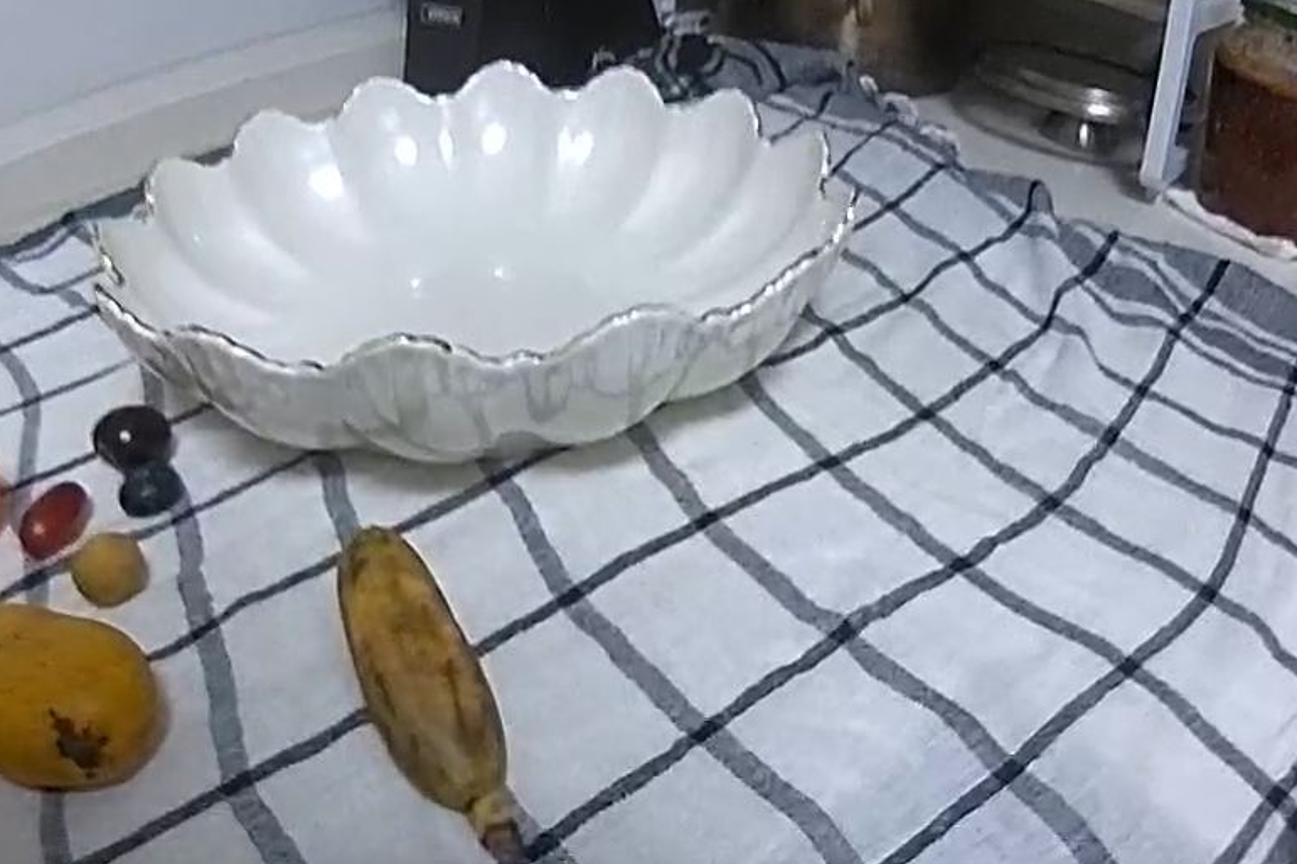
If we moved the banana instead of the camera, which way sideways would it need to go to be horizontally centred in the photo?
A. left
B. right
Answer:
B.
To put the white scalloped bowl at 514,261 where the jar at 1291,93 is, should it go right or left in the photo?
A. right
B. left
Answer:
A.
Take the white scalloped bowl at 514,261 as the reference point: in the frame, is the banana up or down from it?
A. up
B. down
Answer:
B.
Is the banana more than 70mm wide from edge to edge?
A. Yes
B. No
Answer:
B.
